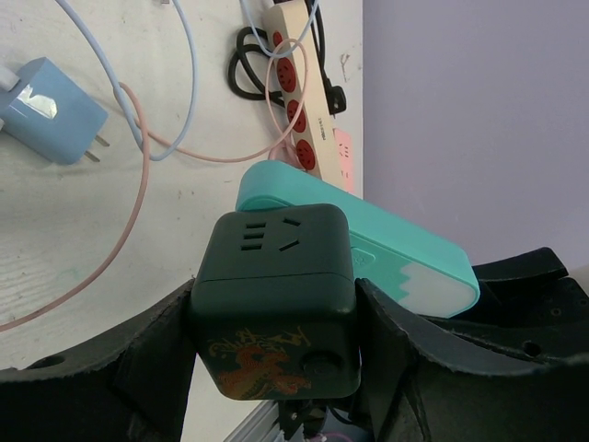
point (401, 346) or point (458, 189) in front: point (401, 346)
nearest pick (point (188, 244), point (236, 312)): point (236, 312)
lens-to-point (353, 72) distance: 0.626 metres
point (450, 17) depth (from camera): 0.631 metres
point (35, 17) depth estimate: 0.205 metres
